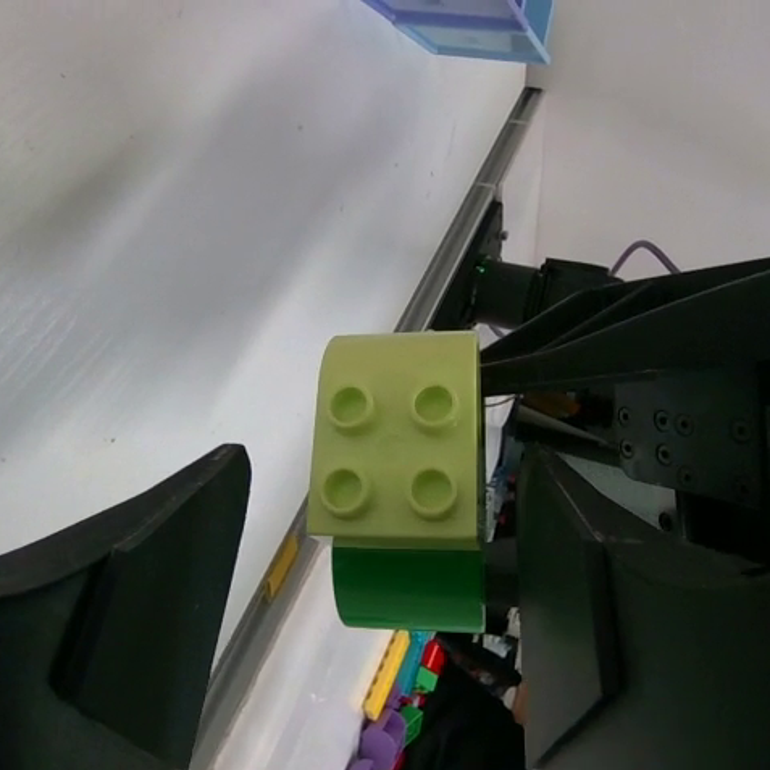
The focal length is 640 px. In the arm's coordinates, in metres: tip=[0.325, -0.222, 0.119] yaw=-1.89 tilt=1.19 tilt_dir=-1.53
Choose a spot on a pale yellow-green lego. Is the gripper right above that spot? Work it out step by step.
Pale yellow-green lego: pixel (401, 446)
Going straight down, the gripper lands at: (31, 373)
Error right in the image: about -0.015 m, ignoring height (the point only appears right of the landing spot because of the viewpoint)
Error up in the image: about 0.021 m, ignoring height (the point only appears below the landing spot because of the viewpoint)
Image right, in the arm's axes = (cos(yaw), sin(yaw)) = (cos(-1.89), sin(-1.89)) = (-0.314, -0.949)
Image up, in the arm's axes = (-sin(yaw), cos(yaw)) = (0.949, -0.314)
Move = error right * image right + error up * image up = -0.015 * (-0.314, -0.949) + 0.021 * (0.949, -0.314) = (0.025, 0.008) m
Target = tip + move = (0.325, -0.222) + (0.025, 0.008) = (0.350, -0.214) m
Distance to move = sqrt(0.025^2 + 0.008^2) = 0.026 m
Lined up (within 0.02 m)? 0.026 >= 0.02, so no
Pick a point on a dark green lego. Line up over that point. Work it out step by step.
Dark green lego: pixel (410, 586)
Going straight down, the gripper lands at: (31, 373)
Error right in the image: about -0.021 m, ignoring height (the point only appears right of the landing spot because of the viewpoint)
Error up in the image: about -0.010 m
Image right, in the arm's axes = (cos(yaw), sin(yaw)) = (cos(-1.89), sin(-1.89)) = (-0.314, -0.949)
Image up, in the arm's axes = (-sin(yaw), cos(yaw)) = (0.949, -0.314)
Move = error right * image right + error up * image up = -0.021 * (-0.314, -0.949) + (-0.010) * (0.949, -0.314) = (-0.003, 0.023) m
Target = tip + move = (0.325, -0.222) + (-0.003, 0.023) = (0.322, -0.199) m
Distance to move = sqrt((-0.003)^2 + 0.023^2) = 0.023 m
Lined up already (within 0.02 m)? 0.023 >= 0.02, so no
